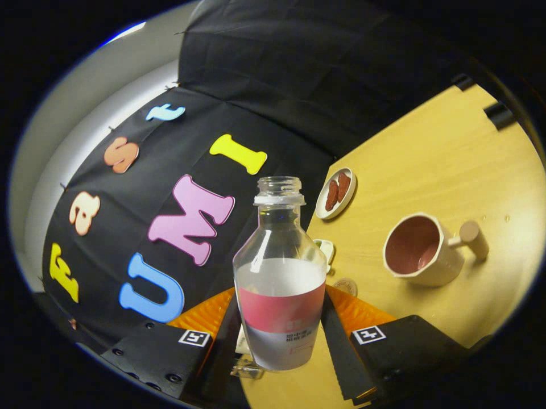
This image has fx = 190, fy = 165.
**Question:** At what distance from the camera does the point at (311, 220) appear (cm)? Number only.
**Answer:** 75.7

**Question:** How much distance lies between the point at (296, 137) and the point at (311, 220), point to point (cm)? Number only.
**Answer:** 60.0

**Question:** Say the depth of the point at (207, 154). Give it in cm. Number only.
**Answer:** 84.5

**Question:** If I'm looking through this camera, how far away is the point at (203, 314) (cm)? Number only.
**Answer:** 9.0

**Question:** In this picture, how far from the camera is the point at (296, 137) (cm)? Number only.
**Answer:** 103.7

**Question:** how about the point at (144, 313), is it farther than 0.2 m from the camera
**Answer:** Yes.

